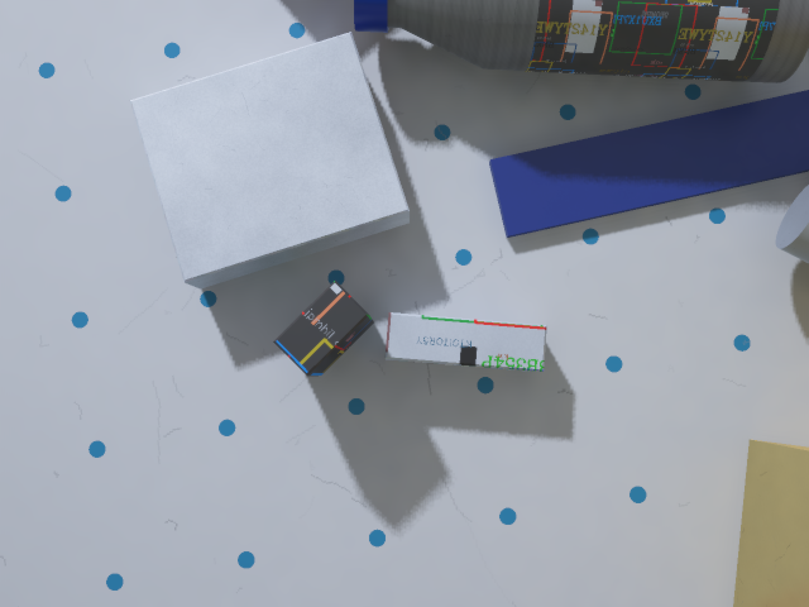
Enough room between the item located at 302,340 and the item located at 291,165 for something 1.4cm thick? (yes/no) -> yes
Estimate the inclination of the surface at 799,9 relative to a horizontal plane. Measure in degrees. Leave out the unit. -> 22
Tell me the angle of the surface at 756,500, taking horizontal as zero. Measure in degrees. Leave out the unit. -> 90
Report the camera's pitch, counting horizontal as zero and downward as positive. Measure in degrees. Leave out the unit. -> 85
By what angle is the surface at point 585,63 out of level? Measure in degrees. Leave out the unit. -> 82
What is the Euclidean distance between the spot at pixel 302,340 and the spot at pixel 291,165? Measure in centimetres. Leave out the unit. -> 7.4
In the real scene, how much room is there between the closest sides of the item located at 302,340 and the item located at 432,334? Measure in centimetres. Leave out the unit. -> 0.6
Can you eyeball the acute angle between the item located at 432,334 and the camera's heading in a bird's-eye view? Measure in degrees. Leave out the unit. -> 84
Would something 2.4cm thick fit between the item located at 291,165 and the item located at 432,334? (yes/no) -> yes
